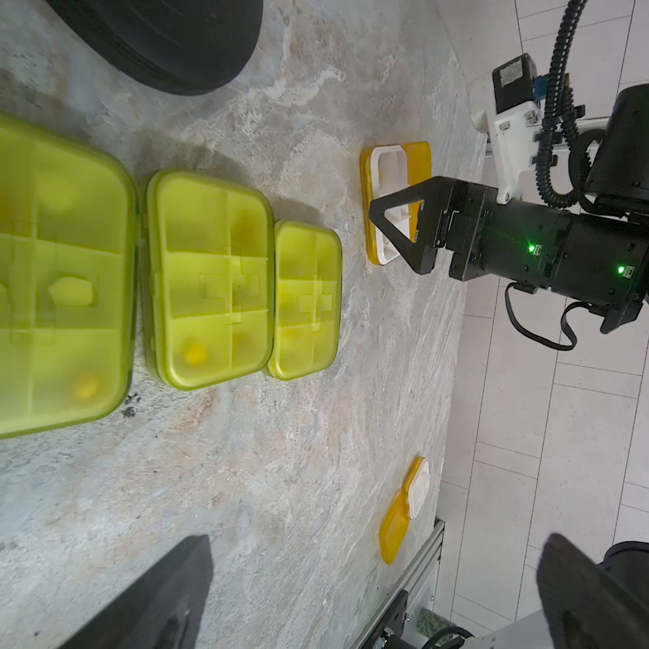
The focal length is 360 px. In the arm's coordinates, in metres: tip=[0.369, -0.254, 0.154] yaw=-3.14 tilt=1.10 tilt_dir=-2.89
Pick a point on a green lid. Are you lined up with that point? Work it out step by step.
Green lid: pixel (5, 224)
Going straight down, the gripper lands at: (94, 428)
Error right in the picture: about -0.020 m
Error up in the picture: about 0.079 m
Picture right, in the arm's axes = (cos(yaw), sin(yaw)) = (cos(-3.14), sin(-3.14)) = (-1.000, -0.002)
Picture up, in the arm's axes = (-sin(yaw), cos(yaw)) = (0.002, -1.000)
Move = error right * picture right + error up * picture up = -0.020 * (-1.000, -0.002) + 0.079 * (0.002, -1.000) = (0.020, -0.079) m
Goal = tip + move = (0.369, -0.254) + (0.020, -0.079) = (0.389, -0.333) m
Length of the move = sqrt(0.020^2 + (-0.079)^2) = 0.081 m
Lined up (within 0.02 m)? 0.081 >= 0.02, so no
